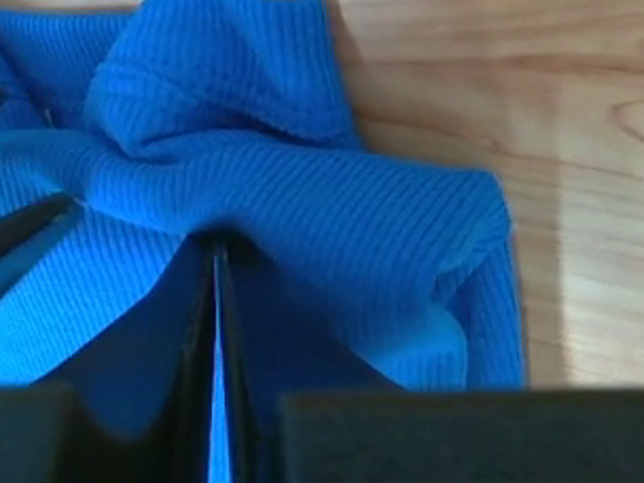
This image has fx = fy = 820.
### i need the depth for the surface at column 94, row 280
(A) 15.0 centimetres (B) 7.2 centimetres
A

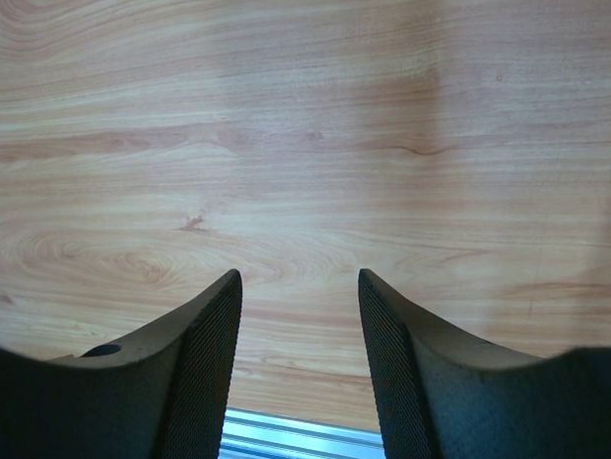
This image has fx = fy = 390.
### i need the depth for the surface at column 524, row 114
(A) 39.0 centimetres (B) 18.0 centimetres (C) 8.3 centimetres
B

